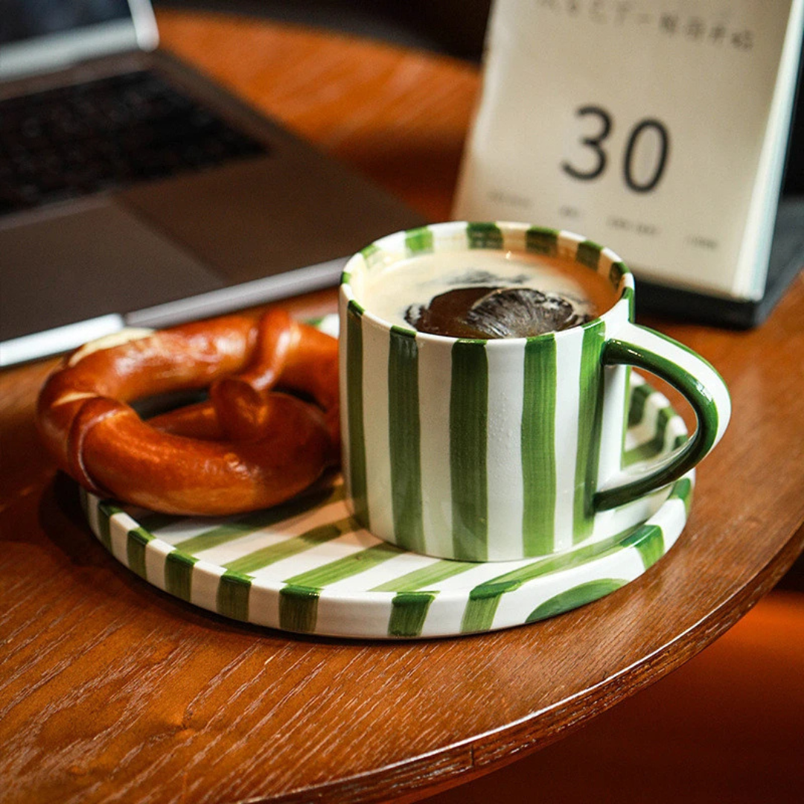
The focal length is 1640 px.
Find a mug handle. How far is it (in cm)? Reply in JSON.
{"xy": [683, 381], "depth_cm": 47.1}
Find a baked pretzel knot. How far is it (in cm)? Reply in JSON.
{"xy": [206, 432], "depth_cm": 54.4}
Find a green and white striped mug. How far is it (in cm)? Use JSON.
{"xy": [502, 412], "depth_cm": 47.7}
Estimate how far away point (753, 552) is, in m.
0.518
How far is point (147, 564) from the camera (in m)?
0.500
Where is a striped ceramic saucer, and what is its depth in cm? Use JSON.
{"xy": [381, 575], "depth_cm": 49.5}
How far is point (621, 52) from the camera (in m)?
0.653
